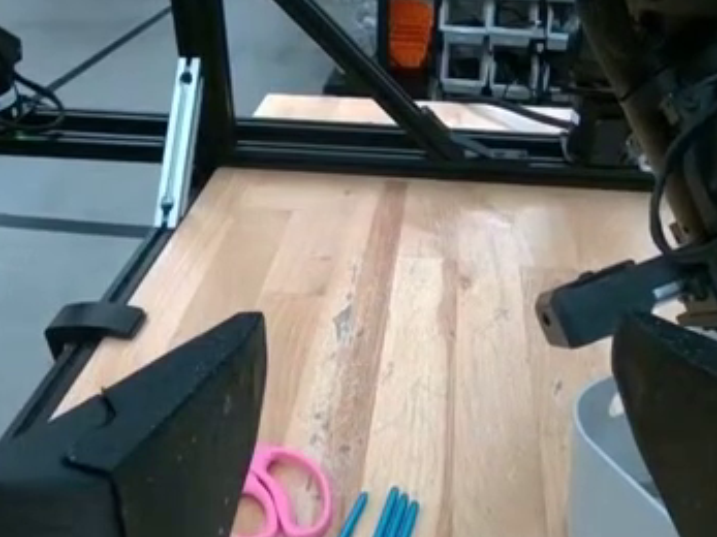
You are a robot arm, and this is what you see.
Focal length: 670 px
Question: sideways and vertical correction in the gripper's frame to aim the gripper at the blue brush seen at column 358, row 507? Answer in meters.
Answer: Left: 0.019 m, down: 0.194 m.

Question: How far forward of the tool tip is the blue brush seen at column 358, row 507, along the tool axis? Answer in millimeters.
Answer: 167 mm.

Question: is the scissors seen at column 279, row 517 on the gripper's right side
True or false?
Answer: False.

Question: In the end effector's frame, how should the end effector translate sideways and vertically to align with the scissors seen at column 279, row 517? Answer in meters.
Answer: Left: 0.057 m, down: 0.194 m.

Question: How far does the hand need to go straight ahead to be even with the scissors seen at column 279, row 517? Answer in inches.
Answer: 6.3 in.

